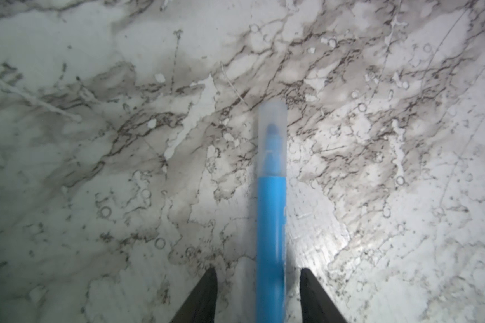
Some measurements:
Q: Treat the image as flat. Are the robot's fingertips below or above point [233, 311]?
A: above
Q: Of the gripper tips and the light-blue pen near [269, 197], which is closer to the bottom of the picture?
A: the gripper tips
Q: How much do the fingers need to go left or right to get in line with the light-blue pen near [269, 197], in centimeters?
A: right 0.7
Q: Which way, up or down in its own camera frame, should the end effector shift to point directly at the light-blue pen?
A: up
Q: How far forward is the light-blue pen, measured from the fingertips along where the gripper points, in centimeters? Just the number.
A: 1.4
